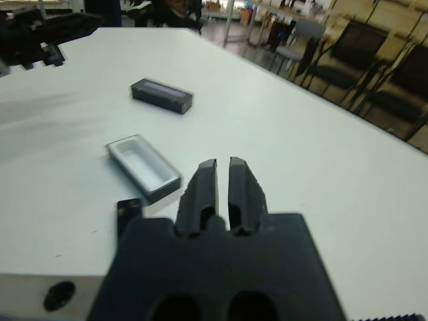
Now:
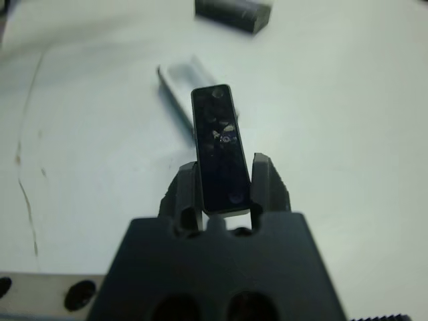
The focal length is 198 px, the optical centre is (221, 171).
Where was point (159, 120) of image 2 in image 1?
[112, 189]
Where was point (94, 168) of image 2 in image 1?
[52, 241]
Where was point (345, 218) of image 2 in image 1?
hidden
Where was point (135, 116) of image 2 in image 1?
[88, 187]
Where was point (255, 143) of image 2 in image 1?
hidden
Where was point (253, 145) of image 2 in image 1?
hidden
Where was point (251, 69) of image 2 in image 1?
[185, 140]
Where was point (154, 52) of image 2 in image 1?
[99, 130]
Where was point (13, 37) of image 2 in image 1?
out of view
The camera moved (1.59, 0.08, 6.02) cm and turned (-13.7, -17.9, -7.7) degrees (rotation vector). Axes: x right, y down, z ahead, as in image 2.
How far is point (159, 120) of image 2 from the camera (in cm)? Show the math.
In image 1: (112, 189)
Lens distortion: small
Corrected for the turn = (112, 189) rotated by (13.7, 17.9, 7.7) degrees = (184, 132)
Shift in x = 184 - 159 = 25 px
Pixels from centre = 184 - 221 = -37 px
Depth = (focal length · move right - pixels from centre · move ahead) / shift = (198 · 1.59 - (-37) · 6.02) / 25 = (314.82 - (-222.74)) / 25 = 537.56 / 25 = 21.5 cm
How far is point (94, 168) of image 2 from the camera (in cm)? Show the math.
In image 1: (52, 241)
Lens distortion: small
Corrected for the turn = (52, 241) rotated by (13.7, 17.9, 7.7) degrees = (139, 169)
Shift in x = 139 - 94 = 45 px
Pixels from centre = 139 - 221 = -82 px
Depth = (focal length · move right - pixels from centre · move ahead) / shift = (198 · 1.59 - (-82) · 6.02) / 45 = (314.82 - (-493.64)) / 45 = 808.46 / 45 = 18.0 cm
